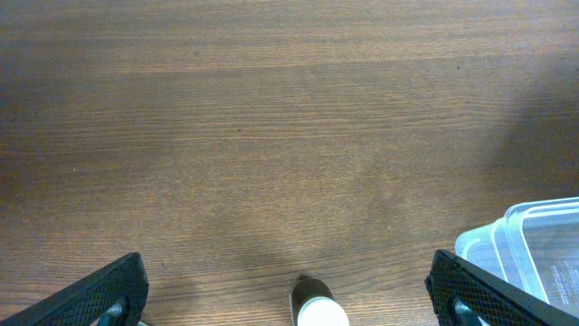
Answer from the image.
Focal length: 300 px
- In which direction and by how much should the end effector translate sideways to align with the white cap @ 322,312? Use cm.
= right: 2.0
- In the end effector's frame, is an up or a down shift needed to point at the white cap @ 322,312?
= down
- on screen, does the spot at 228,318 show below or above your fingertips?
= Below.
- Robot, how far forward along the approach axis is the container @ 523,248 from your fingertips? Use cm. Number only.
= 9.2
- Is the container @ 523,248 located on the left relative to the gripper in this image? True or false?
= False.
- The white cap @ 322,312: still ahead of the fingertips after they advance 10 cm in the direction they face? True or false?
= False.
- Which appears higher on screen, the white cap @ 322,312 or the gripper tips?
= The gripper tips.
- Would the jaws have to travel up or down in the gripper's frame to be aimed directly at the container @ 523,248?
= down
